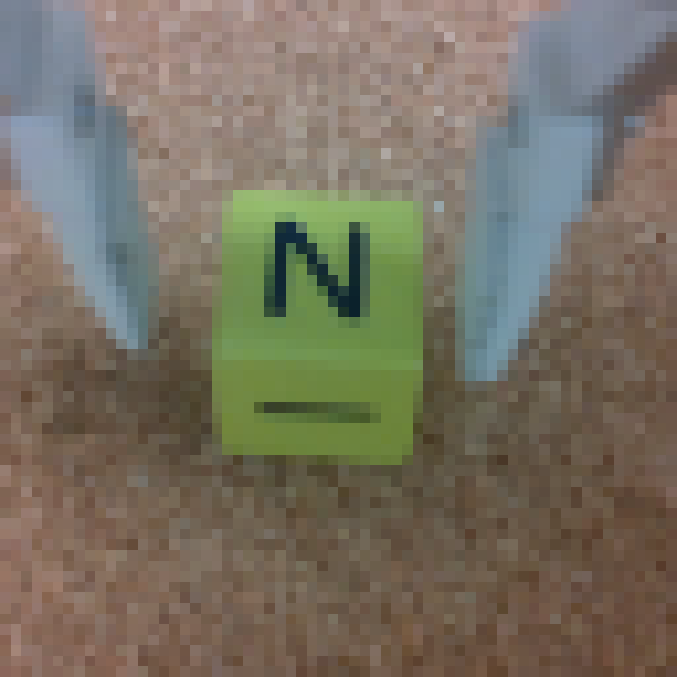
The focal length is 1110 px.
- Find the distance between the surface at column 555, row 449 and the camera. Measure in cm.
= 20.8
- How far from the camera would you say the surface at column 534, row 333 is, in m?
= 0.222
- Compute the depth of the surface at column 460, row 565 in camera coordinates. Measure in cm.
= 19.6
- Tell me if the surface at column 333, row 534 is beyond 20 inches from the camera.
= no
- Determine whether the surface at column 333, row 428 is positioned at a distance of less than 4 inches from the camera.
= no
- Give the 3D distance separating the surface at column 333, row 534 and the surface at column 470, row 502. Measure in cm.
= 2.6
